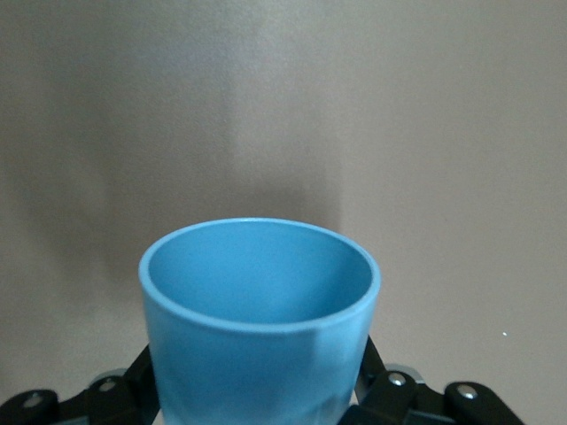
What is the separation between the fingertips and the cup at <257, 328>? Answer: approx. 8.3 cm
